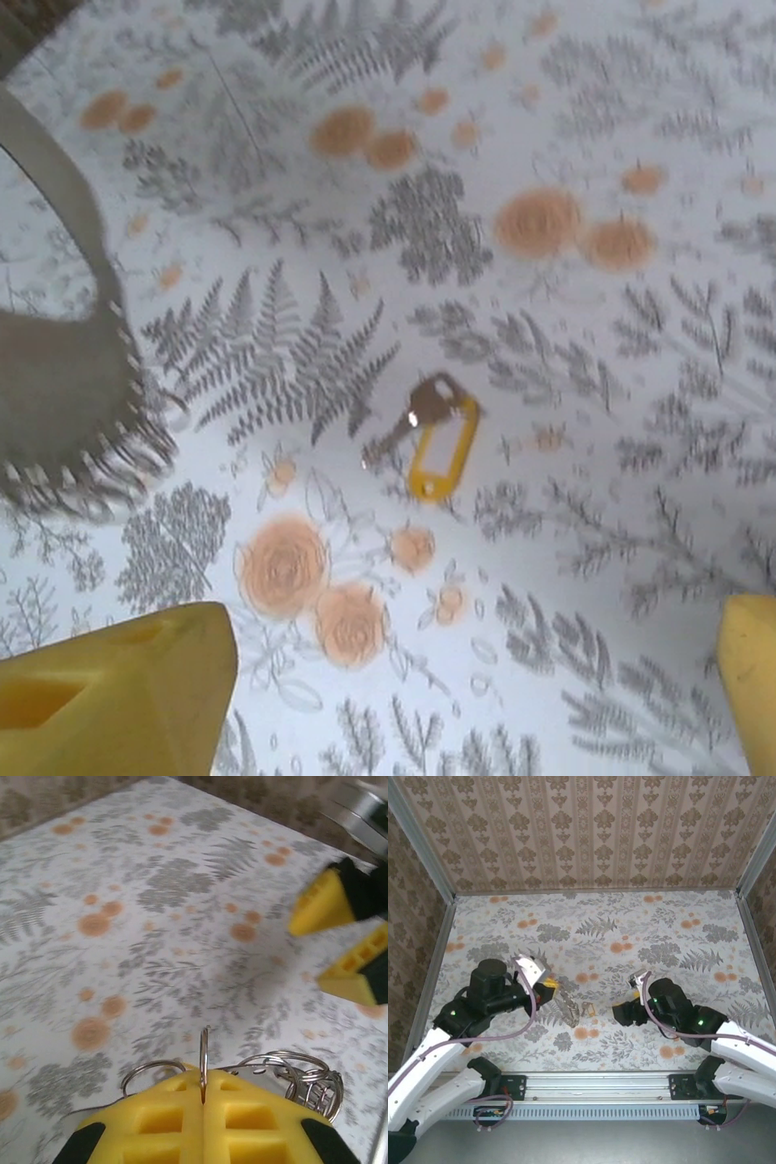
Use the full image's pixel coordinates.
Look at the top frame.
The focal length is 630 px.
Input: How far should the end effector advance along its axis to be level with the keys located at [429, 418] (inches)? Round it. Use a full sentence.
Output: Looking down the gripper's axis, the fingertips are behind the keys located at [429, 418] by 7 in.
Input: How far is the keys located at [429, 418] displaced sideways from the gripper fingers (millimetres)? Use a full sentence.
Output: Lining my fingers up with the keys located at [429, 418] takes a sideways move of 17 mm left.
